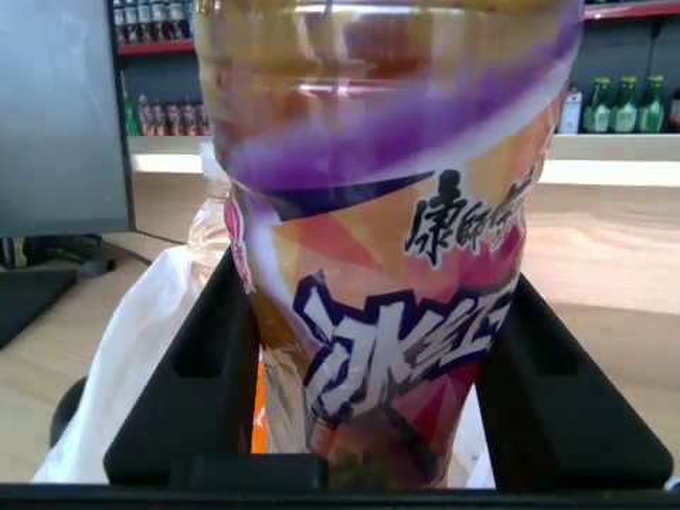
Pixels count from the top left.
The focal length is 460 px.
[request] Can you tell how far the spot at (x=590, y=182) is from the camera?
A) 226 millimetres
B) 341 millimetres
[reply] B)
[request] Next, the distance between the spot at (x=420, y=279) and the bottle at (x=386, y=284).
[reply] 5 millimetres
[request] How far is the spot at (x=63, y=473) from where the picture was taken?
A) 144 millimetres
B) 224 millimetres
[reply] B)
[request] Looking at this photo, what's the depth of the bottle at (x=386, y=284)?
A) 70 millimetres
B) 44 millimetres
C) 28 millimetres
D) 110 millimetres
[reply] A)
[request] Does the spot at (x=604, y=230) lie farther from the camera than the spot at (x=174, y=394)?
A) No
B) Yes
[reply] B)
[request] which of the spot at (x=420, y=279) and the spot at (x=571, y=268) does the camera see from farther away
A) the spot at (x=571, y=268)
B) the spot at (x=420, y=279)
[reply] A)
